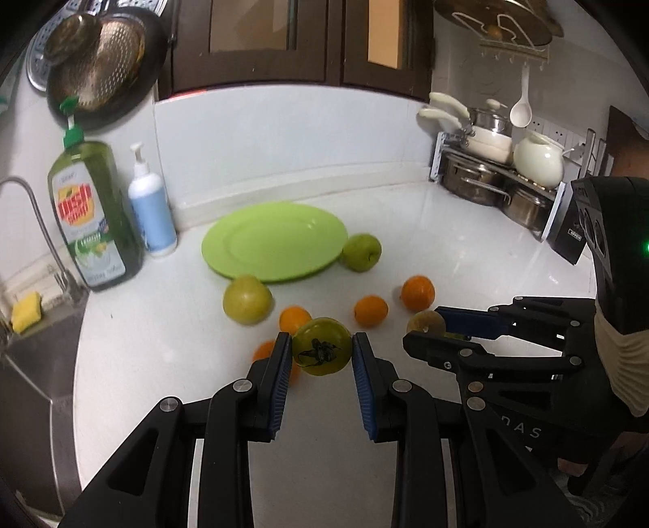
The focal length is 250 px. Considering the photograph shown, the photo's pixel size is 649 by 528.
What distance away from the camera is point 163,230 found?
32.6cm

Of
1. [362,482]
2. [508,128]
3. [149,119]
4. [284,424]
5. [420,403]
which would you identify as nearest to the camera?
[420,403]

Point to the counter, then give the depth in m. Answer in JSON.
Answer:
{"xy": [162, 325], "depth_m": 0.245}

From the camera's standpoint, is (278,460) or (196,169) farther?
(196,169)

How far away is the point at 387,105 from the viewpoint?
19.39 inches

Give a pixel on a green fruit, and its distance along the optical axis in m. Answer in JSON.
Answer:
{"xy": [323, 346], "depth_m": 0.107}

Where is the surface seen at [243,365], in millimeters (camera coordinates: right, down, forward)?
(-74, 85, 217)

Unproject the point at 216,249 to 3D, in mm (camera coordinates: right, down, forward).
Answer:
(-152, -37, 338)

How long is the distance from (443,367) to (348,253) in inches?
8.35

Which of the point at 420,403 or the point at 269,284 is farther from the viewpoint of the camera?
the point at 269,284

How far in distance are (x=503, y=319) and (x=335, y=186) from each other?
484 millimetres

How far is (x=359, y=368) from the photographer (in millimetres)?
95

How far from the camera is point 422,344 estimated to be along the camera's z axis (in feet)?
0.457

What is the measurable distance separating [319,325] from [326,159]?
19.22 inches

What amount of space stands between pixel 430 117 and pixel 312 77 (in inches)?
13.15

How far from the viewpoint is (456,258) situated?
0.365m

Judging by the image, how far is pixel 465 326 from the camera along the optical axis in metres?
0.150

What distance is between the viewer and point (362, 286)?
1.011 ft

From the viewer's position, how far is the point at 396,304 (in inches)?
11.25
